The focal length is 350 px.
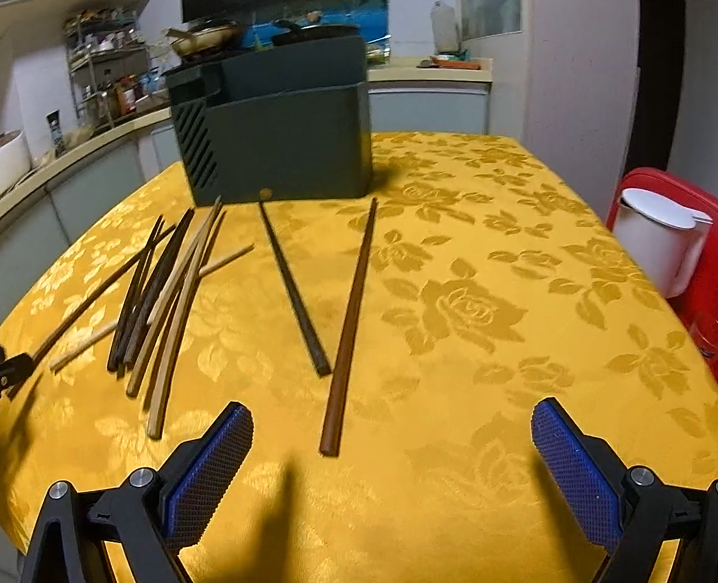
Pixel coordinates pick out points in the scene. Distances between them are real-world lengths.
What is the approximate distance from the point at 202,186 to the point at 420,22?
1.37 m

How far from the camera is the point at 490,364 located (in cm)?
16.3

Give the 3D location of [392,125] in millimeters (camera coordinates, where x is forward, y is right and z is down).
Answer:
(953, 91, -499)

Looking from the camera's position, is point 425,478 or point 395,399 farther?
point 395,399

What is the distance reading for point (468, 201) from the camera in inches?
12.43

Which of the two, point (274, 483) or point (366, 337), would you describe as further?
point (366, 337)

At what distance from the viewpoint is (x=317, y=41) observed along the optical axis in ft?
0.90

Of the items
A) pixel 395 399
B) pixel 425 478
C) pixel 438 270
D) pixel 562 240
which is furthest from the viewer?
pixel 562 240

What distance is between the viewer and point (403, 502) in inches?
4.50

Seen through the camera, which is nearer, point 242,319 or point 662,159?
point 242,319

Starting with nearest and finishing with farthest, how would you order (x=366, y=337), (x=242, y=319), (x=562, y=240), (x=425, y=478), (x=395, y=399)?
(x=425, y=478) < (x=395, y=399) < (x=366, y=337) < (x=242, y=319) < (x=562, y=240)

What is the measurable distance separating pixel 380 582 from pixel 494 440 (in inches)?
2.98

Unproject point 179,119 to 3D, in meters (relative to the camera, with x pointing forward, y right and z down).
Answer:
(0.305, -0.197, -0.186)

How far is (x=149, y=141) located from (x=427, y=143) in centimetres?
102.8

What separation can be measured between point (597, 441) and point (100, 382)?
0.26 metres

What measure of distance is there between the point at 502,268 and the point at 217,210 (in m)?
0.29

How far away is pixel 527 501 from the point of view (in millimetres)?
105

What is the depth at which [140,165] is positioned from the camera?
3.383 feet

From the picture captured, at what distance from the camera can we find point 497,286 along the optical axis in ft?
0.69

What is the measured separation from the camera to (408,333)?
0.19 meters

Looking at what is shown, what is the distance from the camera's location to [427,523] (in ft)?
0.35

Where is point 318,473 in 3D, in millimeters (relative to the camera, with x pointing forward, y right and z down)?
(127, -18, 74)

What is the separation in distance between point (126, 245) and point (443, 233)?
1.107ft
